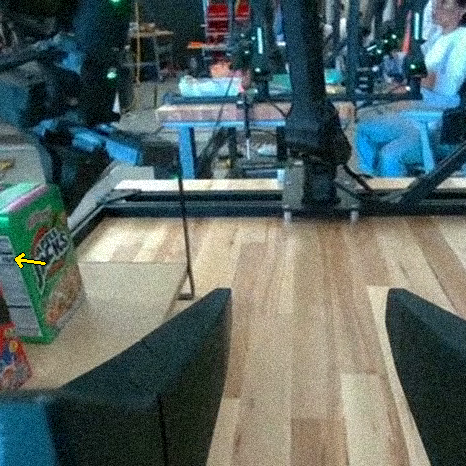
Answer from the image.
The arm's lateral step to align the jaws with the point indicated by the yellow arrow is 21.1 centimeters to the left.
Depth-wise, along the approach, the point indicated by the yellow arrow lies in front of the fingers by 19.7 centimeters.
